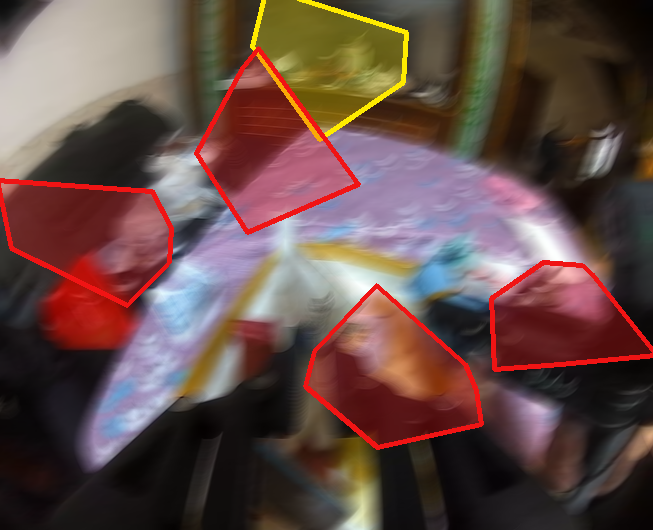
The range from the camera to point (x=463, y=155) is 117.0 cm.
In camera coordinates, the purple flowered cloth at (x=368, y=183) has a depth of 44.4 cm.
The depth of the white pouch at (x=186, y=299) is 20.4 cm.
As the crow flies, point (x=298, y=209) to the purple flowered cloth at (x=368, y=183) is 16.6 cm.
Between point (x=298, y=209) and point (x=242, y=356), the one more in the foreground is point (x=242, y=356).
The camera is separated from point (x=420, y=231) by 31.7 cm.
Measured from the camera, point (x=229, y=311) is 20.3 cm away.
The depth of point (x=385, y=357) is 19.2 cm.
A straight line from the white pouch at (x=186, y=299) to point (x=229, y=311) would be 4.4 cm long.
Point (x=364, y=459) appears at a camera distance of 12.4 cm.
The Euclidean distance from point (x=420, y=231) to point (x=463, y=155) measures 127.0 cm.
